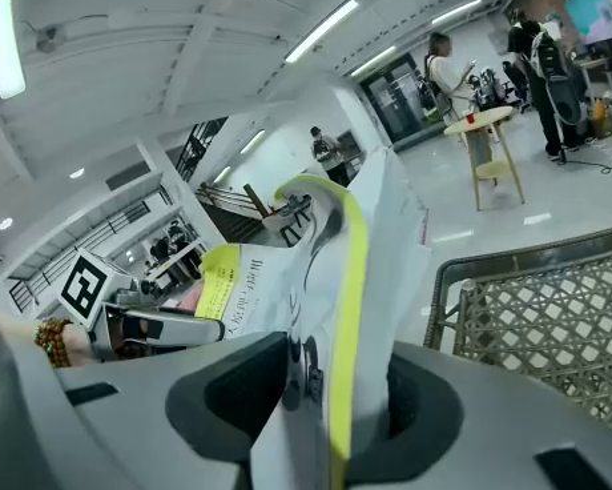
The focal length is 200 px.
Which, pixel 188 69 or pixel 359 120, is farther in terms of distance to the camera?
pixel 359 120

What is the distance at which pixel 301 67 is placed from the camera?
320.8cm

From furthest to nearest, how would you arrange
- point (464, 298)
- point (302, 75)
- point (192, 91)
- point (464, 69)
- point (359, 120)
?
point (359, 120), point (302, 75), point (192, 91), point (464, 69), point (464, 298)

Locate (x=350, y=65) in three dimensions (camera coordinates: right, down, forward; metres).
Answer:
(1.052, -4.388, 3.820)

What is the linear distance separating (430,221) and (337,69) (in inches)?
188.72

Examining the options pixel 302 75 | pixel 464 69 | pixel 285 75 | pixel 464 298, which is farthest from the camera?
pixel 302 75

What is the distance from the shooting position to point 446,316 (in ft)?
1.047

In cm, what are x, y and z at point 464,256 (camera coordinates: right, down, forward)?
(106.4, 8.7, 112.8)

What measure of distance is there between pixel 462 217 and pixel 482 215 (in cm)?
17.5

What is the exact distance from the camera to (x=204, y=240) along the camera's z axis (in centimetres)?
244.9

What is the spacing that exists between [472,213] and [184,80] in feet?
10.906

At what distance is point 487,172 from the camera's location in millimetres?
1245

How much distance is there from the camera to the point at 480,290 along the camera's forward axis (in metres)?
0.306

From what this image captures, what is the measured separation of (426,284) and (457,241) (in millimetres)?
461

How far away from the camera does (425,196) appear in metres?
2.195

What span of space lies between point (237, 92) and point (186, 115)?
3.693 feet

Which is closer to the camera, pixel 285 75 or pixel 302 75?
pixel 285 75

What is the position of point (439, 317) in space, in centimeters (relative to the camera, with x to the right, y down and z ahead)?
(24.7, 13.8, 32.1)

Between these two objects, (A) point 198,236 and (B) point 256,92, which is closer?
(A) point 198,236

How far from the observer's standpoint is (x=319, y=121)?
4.366 metres

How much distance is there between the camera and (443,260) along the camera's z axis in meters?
1.229

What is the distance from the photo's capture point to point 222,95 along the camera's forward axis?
2861 mm

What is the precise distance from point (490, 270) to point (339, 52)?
5094 millimetres
